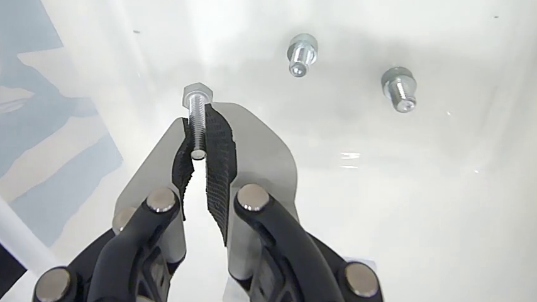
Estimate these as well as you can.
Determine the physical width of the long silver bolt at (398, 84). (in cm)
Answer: about 1.4 cm
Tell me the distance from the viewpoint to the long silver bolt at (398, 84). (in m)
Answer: about 0.120 m
